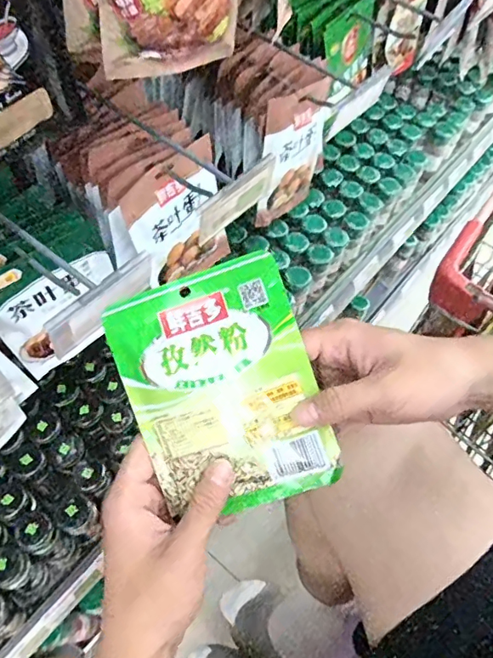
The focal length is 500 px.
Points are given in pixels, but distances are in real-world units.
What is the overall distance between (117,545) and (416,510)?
0.956ft

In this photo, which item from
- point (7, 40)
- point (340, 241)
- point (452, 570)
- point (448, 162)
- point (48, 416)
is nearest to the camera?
point (7, 40)

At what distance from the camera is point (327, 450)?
326 mm

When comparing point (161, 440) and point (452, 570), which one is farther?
point (452, 570)

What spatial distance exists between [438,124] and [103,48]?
732 millimetres

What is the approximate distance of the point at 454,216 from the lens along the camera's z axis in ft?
3.700

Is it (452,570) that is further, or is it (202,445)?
(452,570)

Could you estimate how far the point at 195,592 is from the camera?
0.297 metres

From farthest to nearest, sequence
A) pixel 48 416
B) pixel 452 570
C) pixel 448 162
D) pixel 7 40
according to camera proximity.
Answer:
pixel 448 162, pixel 48 416, pixel 452 570, pixel 7 40

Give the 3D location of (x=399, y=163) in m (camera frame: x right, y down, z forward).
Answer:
(0.264, -0.285, 0.860)

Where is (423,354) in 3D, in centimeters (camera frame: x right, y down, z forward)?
(11.1, 1.6, 31.3)

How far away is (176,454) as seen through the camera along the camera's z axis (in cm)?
33.5

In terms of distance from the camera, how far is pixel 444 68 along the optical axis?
0.987 meters

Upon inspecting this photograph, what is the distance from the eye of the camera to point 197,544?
304 mm

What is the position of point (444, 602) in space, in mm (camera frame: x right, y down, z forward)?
(193, 266, 487)

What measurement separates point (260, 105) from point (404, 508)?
46.0 centimetres

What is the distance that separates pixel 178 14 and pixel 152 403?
291 millimetres

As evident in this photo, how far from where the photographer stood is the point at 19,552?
538 mm

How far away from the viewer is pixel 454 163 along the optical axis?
1.011m

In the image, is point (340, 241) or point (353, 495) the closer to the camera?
point (353, 495)

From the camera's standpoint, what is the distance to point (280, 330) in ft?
1.048

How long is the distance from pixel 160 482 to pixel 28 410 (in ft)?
1.097

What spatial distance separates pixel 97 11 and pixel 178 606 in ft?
1.323
